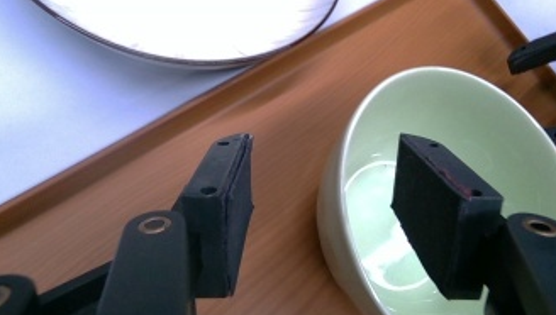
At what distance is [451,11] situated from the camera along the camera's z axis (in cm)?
33.1

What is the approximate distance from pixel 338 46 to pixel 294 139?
0.088m

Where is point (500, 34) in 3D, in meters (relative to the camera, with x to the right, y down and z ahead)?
(0.215, -0.119, 0.343)

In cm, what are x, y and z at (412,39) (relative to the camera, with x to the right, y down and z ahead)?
(11.4, -10.0, 30.4)

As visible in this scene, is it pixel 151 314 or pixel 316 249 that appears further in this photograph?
pixel 316 249

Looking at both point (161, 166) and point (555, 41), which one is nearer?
point (161, 166)

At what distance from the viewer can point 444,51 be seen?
0.313 metres

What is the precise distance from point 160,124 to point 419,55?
0.721ft

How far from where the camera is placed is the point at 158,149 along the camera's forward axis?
205 millimetres

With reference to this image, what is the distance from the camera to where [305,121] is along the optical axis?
248mm

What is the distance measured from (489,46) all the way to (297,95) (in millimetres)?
210

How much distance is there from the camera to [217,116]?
0.227 metres

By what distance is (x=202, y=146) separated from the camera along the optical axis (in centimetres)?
21.7

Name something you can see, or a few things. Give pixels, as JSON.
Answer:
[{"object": "green bowl", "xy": [529, 176]}]

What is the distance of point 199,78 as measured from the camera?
23.9 centimetres

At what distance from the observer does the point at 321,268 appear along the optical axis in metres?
0.219

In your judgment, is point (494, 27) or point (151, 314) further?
point (494, 27)
